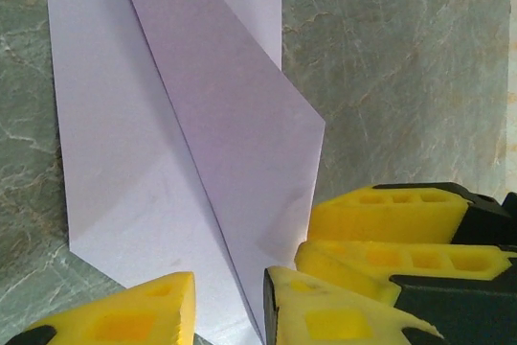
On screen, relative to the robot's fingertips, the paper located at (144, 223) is higher.
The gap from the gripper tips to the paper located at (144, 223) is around 4.7 cm.
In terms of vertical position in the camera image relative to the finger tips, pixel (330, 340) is further down.
